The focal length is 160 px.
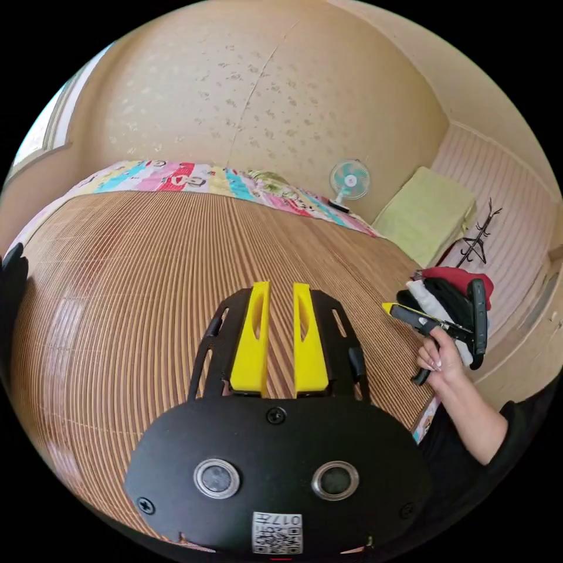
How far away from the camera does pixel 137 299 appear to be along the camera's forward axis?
7.38 inches

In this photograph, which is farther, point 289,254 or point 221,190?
point 221,190

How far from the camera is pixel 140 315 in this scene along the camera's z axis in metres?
0.176

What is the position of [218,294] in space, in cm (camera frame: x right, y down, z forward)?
(-10.4, 1.3, 25.1)

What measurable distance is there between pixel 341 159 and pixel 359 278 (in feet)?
4.851

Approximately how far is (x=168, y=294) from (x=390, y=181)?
8.037 ft

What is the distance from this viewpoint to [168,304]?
20.3 centimetres

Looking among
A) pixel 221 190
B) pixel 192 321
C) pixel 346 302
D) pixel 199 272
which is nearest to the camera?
pixel 192 321

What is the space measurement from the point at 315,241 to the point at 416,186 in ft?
7.382

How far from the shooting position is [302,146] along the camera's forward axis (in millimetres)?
1115

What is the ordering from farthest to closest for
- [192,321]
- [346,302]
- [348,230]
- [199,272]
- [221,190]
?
[348,230], [221,190], [346,302], [199,272], [192,321]

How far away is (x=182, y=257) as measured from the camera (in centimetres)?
28.5

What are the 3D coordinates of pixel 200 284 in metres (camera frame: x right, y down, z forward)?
(-0.136, -0.004, 0.252)

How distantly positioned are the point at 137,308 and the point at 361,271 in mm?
622

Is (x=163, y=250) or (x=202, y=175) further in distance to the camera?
(x=202, y=175)

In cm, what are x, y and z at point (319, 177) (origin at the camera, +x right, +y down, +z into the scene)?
(34.5, -104.7, 136.3)

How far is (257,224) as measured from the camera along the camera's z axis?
0.512 metres

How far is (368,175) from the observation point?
3.713 feet

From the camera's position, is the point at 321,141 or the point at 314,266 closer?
the point at 314,266

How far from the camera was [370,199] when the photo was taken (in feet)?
5.577

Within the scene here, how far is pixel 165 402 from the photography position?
11.9 centimetres

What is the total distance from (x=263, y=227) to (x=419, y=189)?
239.5 cm

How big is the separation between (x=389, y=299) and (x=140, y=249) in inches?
27.05
